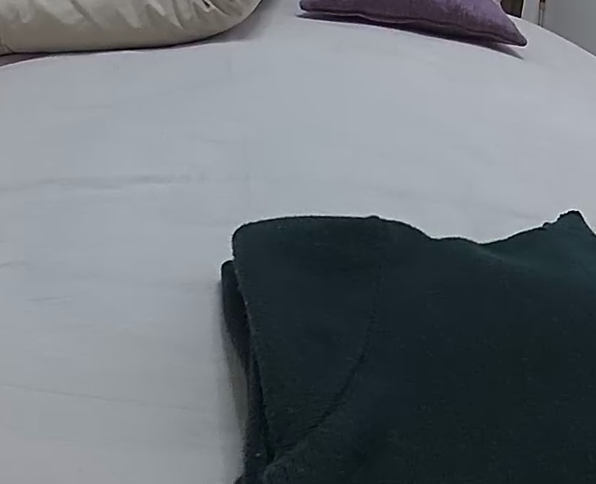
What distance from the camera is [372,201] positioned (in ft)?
1.198

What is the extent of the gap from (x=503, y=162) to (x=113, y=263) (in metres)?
0.347

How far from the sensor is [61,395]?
20.6 centimetres

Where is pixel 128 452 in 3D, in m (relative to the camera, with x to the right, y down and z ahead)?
(-0.066, 0.082, 0.187)

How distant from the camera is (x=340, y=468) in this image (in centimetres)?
14.6

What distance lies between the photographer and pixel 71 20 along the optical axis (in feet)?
2.153

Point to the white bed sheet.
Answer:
(1,319)

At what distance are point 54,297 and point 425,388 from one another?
0.194 meters

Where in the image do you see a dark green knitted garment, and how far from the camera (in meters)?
[471,438], 0.170 meters

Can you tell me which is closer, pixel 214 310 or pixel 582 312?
pixel 582 312

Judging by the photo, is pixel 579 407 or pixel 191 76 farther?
pixel 191 76

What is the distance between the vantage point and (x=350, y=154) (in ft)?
1.390

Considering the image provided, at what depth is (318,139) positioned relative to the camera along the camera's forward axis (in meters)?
0.445

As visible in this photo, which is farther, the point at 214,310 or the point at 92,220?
the point at 92,220

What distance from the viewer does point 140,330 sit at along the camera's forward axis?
243 millimetres

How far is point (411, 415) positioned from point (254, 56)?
0.571 meters

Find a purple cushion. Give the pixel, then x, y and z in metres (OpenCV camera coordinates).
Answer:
[411,0], at (0.213, -0.444, 0.862)

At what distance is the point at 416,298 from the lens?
0.236m

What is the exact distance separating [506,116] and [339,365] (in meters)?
0.475

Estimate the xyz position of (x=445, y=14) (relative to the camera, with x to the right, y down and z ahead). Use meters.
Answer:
(0.271, -0.419, 0.858)
